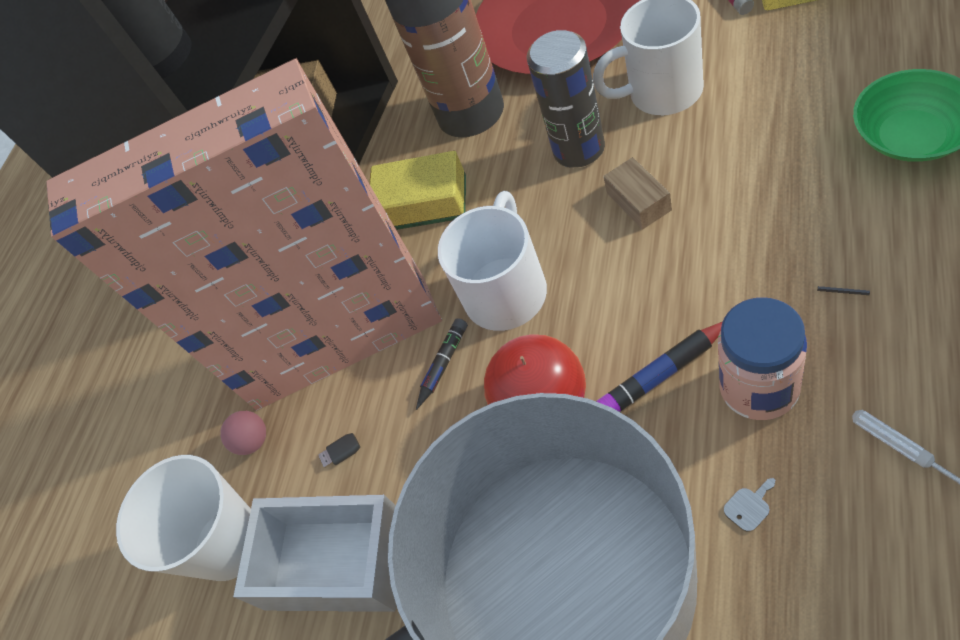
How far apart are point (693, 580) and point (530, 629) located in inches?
5.77

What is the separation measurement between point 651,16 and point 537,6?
0.623 feet

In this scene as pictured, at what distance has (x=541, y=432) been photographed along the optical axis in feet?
2.063

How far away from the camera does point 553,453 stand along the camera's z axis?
0.662 m

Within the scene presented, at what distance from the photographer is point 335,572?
0.673 m

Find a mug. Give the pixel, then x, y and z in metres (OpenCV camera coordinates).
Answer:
(659, 68), at (0.169, -0.237, 0.779)

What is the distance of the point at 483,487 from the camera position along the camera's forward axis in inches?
26.20

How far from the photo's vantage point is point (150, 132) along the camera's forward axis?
1.876ft

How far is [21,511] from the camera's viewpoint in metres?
0.791

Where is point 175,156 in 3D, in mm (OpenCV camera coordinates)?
(-203, -109, 552)

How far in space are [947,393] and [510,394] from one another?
32.8 cm

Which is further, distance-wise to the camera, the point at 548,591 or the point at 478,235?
the point at 478,235

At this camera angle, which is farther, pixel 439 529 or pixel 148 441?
pixel 148 441

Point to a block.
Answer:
[638, 193]

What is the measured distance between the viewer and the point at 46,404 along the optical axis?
851mm

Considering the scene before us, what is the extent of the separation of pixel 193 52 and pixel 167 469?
0.371 metres

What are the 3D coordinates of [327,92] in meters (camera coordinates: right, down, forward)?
(-0.172, -0.257, 0.932)

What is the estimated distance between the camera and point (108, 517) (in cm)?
76.2

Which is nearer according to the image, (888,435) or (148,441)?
(888,435)
